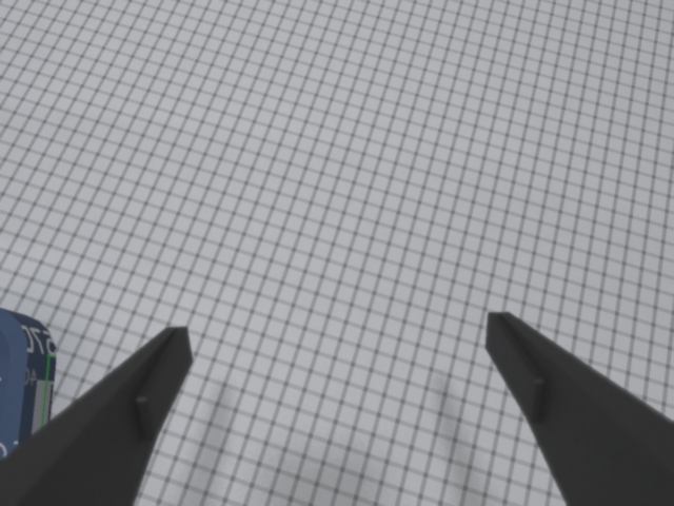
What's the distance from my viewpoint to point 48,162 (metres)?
0.250
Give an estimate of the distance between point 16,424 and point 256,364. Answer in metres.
0.098
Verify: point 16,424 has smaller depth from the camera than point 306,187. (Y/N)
Y
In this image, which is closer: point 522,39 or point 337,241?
point 337,241
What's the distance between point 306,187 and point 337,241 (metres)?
0.034
